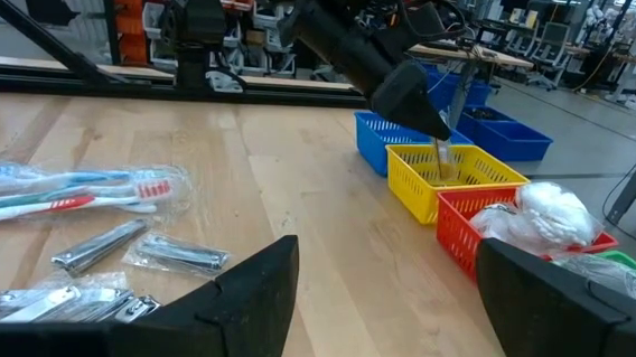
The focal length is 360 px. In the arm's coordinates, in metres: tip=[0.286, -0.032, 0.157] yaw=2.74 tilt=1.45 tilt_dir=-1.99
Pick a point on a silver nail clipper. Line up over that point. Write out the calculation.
Silver nail clipper: at (81, 256)
Going straight down, the gripper lands: below the image
Error right in the image ≈ -0.202 m
Error up in the image ≈ 0.133 m
Image right, in the arm's axes = (cos(yaw), sin(yaw)) = (cos(2.74), sin(2.74)) = (-0.920, 0.391)
Image up, in the arm's axes = (-sin(yaw), cos(yaw)) = (-0.391, -0.920)
Move = error right × image right + error up × image up = -0.202 × (-0.920, 0.391) + 0.133 × (-0.391, -0.920) = (0.134, -0.201) m
Target = tip + move = (0.286, -0.032) + (0.134, -0.201) = (0.420, -0.233) m
Length of the move = √(0.134² + (-0.201)²) = 0.242 m
Lined up before the move (within 0.02 m)? 0.242 ≥ 0.02, so no
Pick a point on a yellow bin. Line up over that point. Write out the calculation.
Yellow bin: at (417, 184)
Going straight down, the gripper lands: below the image
Error right in the image ≈ 0.081 m
Error up in the image ≈ 0.282 m
Image right, in the arm's axes = (cos(yaw), sin(yaw)) = (cos(2.74), sin(2.74)) = (-0.920, 0.391)
Image up, in the arm's axes = (-sin(yaw), cos(yaw)) = (-0.391, -0.920)
Move = error right × image right + error up × image up = 0.081 × (-0.920, 0.391) + 0.282 × (-0.391, -0.920) = (-0.185, -0.228) m
Target = tip + move = (0.286, -0.032) + (-0.185, -0.228) = (0.101, -0.260) m
Length of the move = √((-0.185)² + (-0.228)²) = 0.294 m
Lined up before the move (within 0.02 m)? 0.294 ≥ 0.02, so no
